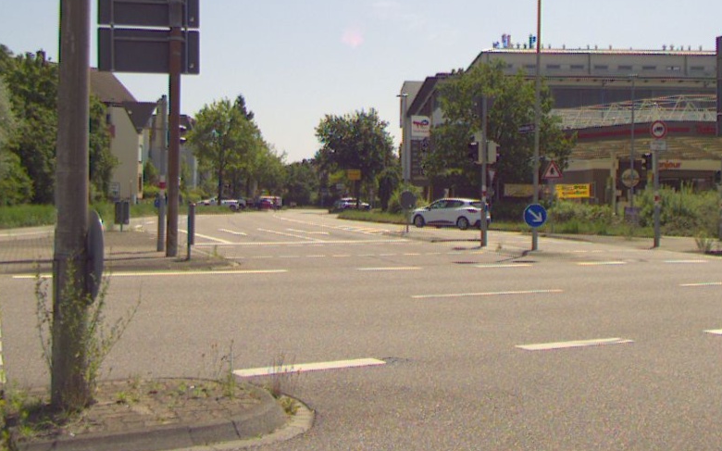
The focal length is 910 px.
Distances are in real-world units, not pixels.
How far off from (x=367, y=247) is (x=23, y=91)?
151 ft

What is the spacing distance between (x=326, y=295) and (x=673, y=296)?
508 centimetres

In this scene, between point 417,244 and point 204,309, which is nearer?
point 204,309

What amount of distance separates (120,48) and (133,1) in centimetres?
101

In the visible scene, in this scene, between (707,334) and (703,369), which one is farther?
(707,334)

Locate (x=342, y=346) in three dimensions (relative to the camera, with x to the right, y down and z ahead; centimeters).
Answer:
(-19, 105, 833)

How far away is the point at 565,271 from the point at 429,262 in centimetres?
261

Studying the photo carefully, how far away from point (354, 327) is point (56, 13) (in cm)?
487

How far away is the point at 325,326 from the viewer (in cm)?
954

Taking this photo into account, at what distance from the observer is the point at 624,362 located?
8113 mm

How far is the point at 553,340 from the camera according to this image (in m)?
9.00

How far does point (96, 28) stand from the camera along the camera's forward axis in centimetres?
1908

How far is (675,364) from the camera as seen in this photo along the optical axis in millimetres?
8179

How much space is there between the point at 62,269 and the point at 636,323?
711cm

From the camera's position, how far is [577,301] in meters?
12.5

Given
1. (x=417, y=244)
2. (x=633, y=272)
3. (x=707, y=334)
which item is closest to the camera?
(x=707, y=334)

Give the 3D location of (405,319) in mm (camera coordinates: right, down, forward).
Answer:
(481, 989, 10133)

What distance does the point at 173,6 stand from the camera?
19.2 metres

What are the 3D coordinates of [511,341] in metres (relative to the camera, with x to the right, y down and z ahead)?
(1.45, 1.08, 9.05)

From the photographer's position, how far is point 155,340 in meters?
8.36

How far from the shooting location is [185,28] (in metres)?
19.5

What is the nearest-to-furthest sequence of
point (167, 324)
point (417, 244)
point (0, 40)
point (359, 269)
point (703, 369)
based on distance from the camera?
point (703, 369)
point (167, 324)
point (359, 269)
point (417, 244)
point (0, 40)

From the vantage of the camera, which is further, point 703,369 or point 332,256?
point 332,256
